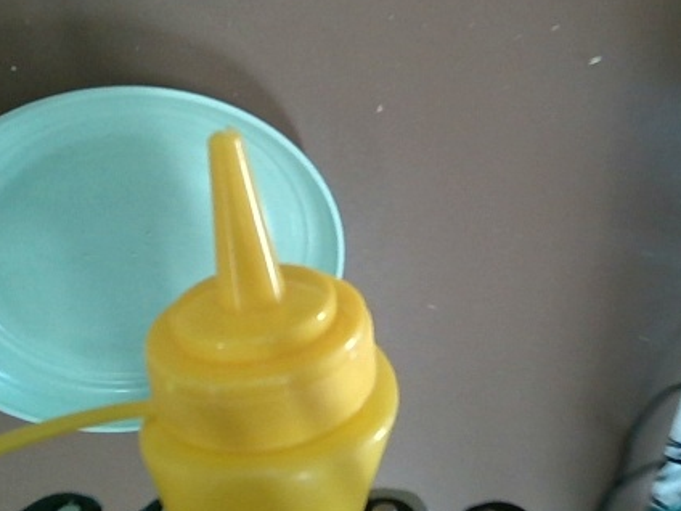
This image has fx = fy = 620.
Query: Answer this for the image: point (408, 71) closer to the camera than point (228, 174)? Reply YES or NO.
Result: NO
Query: In this image, which is closer: point (542, 211) or point (285, 273)?
Result: point (285, 273)
Query: Which object has the greater depth, point (458, 264) or point (437, 44)?
Result: point (458, 264)
Query: Q: distance between point (228, 174) and point (408, 71)? A rough figure will do.
Result: 23 centimetres
Query: camera to point (562, 214) distance pls
A rough figure will do.
Result: 40 centimetres
